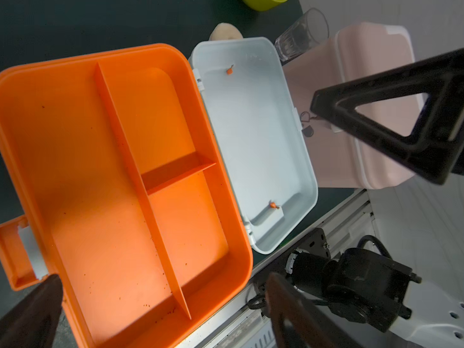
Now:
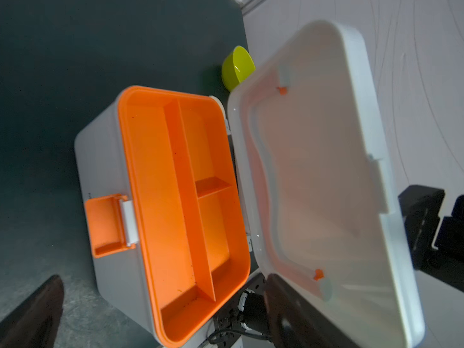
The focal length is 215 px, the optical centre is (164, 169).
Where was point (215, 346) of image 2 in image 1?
[257, 311]
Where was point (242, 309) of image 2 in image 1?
[290, 271]
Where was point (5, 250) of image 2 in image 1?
hidden
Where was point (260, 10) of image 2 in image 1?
out of view
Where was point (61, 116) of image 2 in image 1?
hidden
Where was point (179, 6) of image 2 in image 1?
out of view
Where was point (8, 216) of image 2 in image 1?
[1, 218]
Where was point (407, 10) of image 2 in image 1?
out of view
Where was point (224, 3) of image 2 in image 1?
out of view
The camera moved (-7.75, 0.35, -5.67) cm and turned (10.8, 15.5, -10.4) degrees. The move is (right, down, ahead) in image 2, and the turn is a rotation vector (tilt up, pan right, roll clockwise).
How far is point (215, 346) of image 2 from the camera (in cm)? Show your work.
In image 1: (257, 311)
Lens distortion: small, but non-square pixels can throw off triangulation
Depth by eye ≈ 37.6 cm
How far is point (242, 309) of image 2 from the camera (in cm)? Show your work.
In image 1: (290, 271)
Lens distortion: small, but non-square pixels can throw off triangulation
Depth by eye ≈ 42.0 cm
